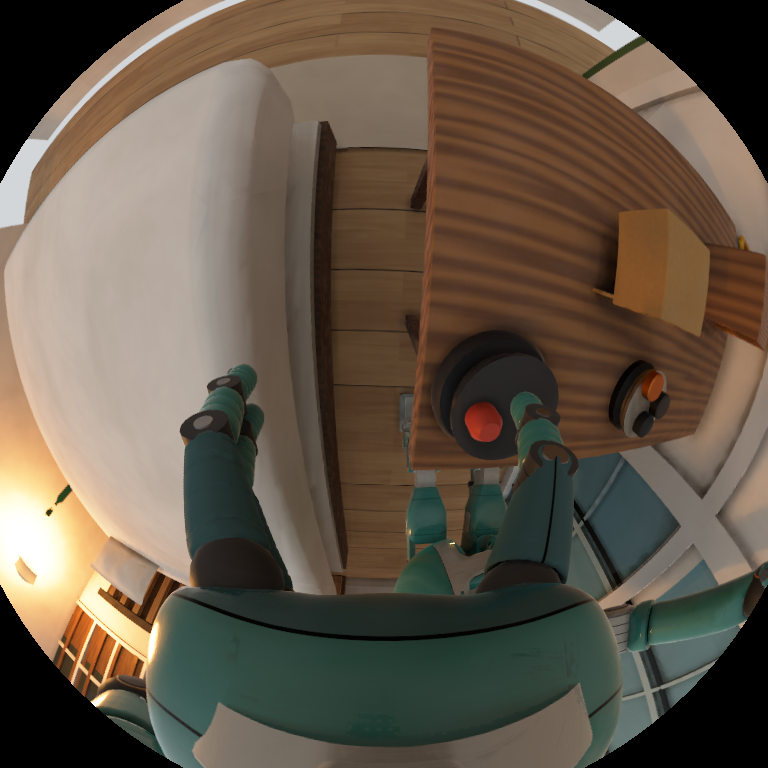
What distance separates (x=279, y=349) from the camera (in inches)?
21.09

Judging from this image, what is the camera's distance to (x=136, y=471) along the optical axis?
49.5 cm

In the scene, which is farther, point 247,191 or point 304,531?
point 304,531

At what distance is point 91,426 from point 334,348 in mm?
985

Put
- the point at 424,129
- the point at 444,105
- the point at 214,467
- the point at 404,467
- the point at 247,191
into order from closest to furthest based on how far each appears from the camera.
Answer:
the point at 214,467
the point at 444,105
the point at 247,191
the point at 424,129
the point at 404,467

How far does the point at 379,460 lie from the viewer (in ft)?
4.222

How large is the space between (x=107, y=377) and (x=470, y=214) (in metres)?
0.765

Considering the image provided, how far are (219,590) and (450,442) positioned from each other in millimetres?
254

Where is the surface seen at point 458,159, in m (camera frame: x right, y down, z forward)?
(0.060, -0.181, 0.150)

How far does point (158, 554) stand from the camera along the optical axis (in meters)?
0.782

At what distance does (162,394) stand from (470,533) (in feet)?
2.767

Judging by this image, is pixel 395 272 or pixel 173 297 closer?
pixel 173 297

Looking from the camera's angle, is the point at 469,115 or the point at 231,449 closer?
the point at 231,449

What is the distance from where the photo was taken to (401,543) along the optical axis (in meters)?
1.629

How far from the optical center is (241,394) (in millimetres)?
100

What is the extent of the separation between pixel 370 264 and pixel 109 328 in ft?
2.810

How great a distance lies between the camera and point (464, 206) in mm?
168

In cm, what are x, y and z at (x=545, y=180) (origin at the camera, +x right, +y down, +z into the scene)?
(14.3, -18.1, 15.0)

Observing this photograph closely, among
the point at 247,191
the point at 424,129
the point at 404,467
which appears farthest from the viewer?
the point at 404,467

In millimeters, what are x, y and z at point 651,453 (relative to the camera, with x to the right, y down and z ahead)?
(725, 188, 421)

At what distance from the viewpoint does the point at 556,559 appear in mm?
40

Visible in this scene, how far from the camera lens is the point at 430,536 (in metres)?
0.623

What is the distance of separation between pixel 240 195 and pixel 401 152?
2.536 feet
